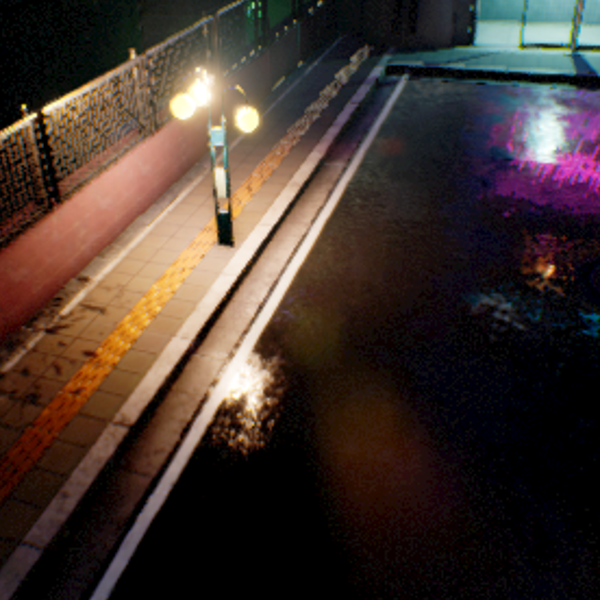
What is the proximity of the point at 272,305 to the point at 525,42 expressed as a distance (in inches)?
516

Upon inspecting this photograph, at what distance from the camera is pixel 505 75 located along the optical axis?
1589cm

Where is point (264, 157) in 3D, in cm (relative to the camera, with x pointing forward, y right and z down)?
(1192, -66, -252)

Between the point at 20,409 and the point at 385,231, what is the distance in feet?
18.3

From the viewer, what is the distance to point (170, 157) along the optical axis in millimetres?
10691

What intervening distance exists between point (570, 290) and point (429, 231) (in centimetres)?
213

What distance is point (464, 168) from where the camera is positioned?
469 inches

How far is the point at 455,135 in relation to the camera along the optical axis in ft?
43.2

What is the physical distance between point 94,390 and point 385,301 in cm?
364

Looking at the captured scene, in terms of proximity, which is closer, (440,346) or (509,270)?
(440,346)

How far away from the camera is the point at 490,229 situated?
10.1m

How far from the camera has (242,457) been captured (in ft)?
21.7

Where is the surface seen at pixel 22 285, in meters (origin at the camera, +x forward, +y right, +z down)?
(7.74, -3.16, -0.19)

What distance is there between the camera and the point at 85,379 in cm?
718

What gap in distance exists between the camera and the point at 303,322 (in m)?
8.32

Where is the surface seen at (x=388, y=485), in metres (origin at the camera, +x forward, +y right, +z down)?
(6.35, 0.75, 1.59)

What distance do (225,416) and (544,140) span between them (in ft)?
29.1

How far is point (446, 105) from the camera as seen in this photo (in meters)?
14.6

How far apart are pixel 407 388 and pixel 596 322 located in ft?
8.38
